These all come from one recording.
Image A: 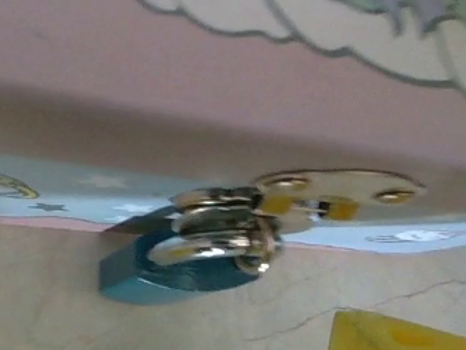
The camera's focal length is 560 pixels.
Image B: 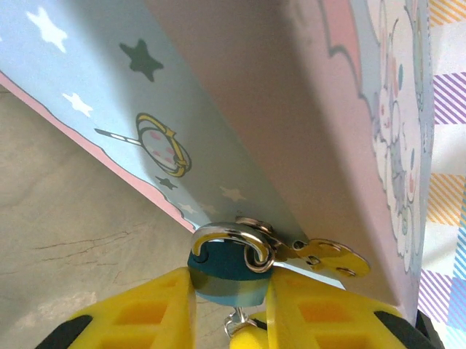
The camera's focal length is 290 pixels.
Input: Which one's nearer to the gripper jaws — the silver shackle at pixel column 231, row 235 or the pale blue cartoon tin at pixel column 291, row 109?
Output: The silver shackle.
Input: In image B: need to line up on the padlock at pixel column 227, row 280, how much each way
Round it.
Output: 0.00 m to the left; 0.01 m up.
